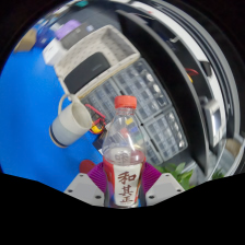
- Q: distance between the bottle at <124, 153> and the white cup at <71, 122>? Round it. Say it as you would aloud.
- fourteen centimetres
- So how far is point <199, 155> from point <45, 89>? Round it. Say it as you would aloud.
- eighty-nine centimetres
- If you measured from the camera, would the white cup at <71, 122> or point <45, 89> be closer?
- the white cup at <71, 122>
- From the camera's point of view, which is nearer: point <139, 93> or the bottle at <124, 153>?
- the bottle at <124, 153>
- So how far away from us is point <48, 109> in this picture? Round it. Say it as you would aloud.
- twenty-three centimetres
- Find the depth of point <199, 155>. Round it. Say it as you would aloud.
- forty-five centimetres
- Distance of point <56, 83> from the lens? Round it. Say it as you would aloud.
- thirty-one centimetres
